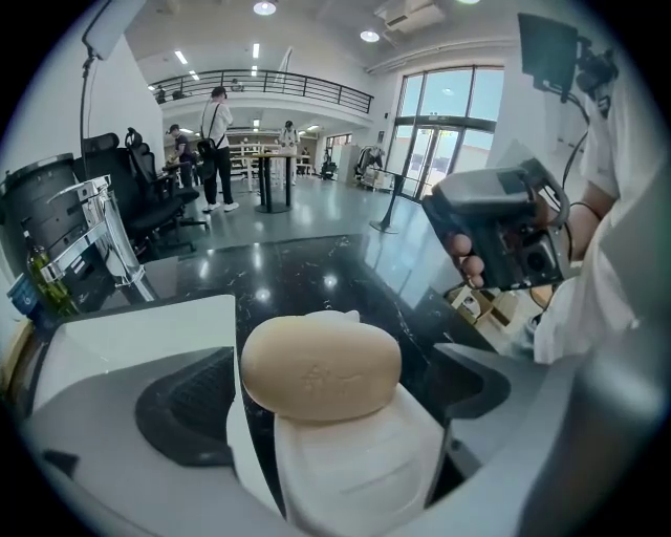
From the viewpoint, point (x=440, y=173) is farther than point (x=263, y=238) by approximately 6.6 feet.
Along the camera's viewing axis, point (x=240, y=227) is 5.4 feet out.
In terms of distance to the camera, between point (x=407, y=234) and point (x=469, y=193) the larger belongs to point (x=407, y=234).
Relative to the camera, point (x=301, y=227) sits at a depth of 6.1 feet.
